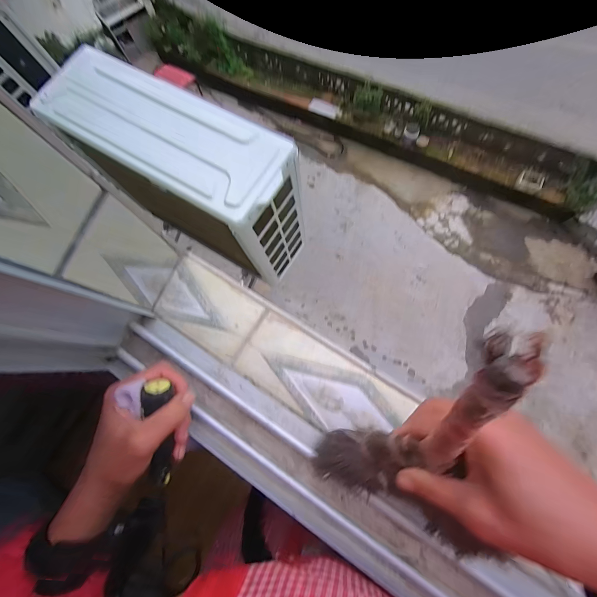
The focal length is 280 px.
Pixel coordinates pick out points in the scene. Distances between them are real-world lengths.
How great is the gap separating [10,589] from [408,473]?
1.035ft

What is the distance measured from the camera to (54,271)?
0.720 ft

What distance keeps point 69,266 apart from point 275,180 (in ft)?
1.749

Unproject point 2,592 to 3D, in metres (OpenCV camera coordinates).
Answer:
(-0.223, 0.221, 0.208)

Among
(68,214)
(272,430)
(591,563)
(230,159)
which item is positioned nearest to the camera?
(591,563)

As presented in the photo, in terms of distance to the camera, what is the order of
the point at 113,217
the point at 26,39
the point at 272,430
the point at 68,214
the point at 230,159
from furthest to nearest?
the point at 26,39 → the point at 230,159 → the point at 272,430 → the point at 113,217 → the point at 68,214

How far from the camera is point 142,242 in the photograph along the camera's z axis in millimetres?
302

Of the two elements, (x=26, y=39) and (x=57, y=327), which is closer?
(x=57, y=327)

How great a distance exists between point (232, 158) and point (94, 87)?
0.525m

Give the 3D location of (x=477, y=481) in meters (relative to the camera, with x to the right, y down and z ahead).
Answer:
(0.111, 0.114, 0.171)

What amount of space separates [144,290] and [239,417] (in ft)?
0.609

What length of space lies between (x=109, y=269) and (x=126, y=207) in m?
0.063

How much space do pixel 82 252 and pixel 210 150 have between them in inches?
22.61

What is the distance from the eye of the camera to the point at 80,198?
0.220 m

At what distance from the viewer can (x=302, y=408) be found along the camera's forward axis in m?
0.311

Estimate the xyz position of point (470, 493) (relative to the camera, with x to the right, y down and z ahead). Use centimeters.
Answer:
(10.8, 12.2, 17.3)

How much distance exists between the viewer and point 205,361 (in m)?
0.326

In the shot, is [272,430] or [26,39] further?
[26,39]

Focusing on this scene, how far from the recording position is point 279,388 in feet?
1.050

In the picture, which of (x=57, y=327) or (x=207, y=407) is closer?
(x=57, y=327)

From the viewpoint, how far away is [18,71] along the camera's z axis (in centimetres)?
107.7

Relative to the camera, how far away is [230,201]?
65.3cm

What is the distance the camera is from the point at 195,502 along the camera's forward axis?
13.31 inches
